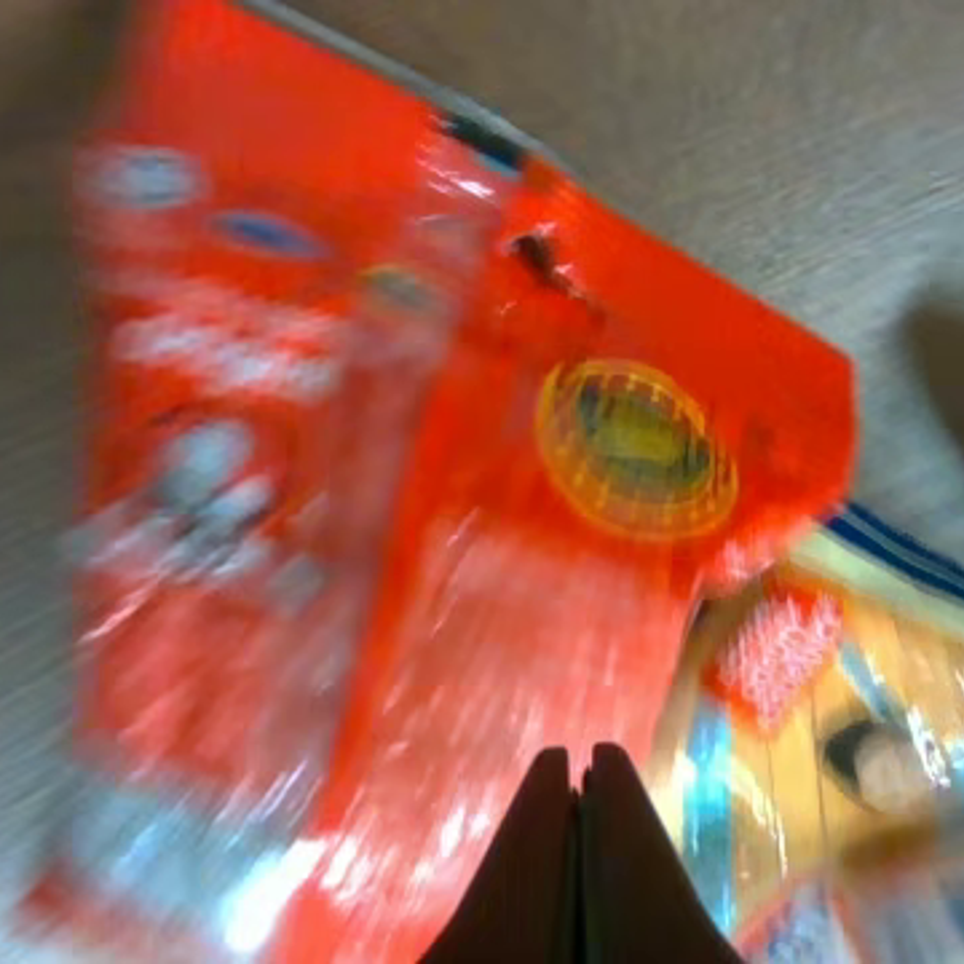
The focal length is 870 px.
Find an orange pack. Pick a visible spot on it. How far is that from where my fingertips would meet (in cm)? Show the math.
Where the fingertips would meet: at (580, 791), depth: about 9.5 cm
Orange pack: at (469, 432), depth: about 12.5 cm
Ahead = object depth - fingertip depth = 12.5 - 9.5 = 3.0 cm
Right of the fingertips: about -1.6 cm
Down from the fingertips: about -4.1 cm
Straight-line distance = sqrt(ahead^2 + right^2 + down^2) = sqrt(3.0^2 + (-1.6)^2 + (-4.1)^2) = 5.3 cm
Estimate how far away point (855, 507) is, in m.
0.187
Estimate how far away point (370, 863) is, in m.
0.135
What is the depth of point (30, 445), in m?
0.148
